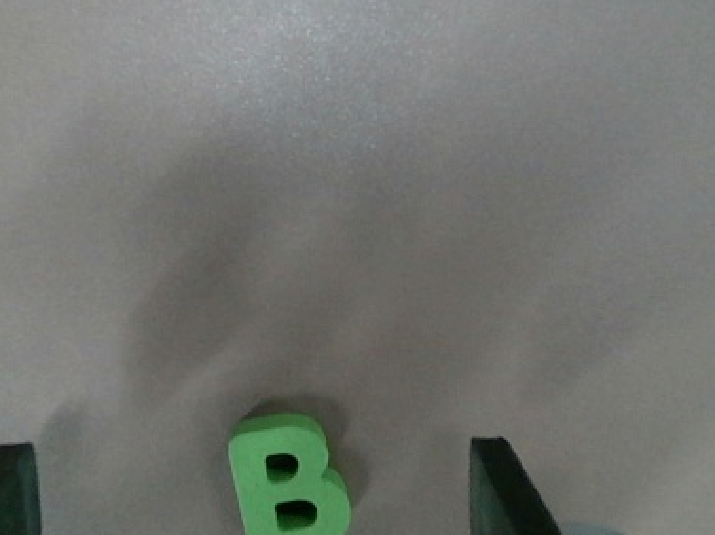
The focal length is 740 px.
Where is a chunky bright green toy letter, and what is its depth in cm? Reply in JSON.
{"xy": [293, 496], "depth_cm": 16.5}
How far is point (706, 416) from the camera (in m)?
0.172
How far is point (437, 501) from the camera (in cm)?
17.4
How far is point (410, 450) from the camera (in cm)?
17.3
